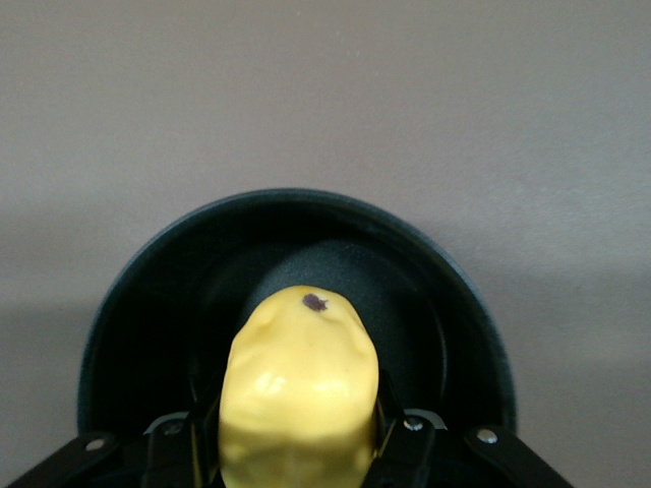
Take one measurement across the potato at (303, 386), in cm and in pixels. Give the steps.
Physical size ≈ 4.9 cm
Edge pixels: (223, 386), (376, 386)
Size in pixels = 376 - 223 = 153 px
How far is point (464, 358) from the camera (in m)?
0.185
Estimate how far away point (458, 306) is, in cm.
15.3
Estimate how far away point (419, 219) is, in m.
0.228
